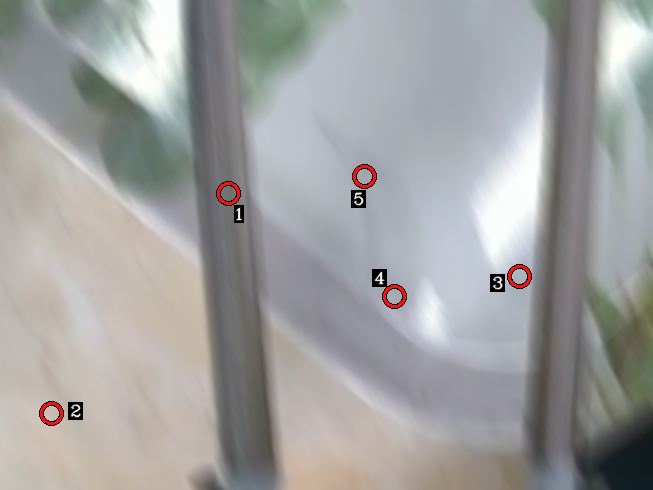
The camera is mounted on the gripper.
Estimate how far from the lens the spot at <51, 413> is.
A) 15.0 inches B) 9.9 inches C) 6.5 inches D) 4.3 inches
B) 9.9 inches
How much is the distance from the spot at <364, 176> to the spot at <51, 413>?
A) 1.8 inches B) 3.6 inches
B) 3.6 inches
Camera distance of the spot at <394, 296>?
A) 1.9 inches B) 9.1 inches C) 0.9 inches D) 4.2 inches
B) 9.1 inches
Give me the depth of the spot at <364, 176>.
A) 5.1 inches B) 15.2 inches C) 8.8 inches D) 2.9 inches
C) 8.8 inches
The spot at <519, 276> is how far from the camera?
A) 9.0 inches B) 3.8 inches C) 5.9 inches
A) 9.0 inches
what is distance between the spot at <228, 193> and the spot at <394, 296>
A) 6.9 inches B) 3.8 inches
B) 3.8 inches
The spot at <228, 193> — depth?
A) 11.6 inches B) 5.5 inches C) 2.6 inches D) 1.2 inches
B) 5.5 inches
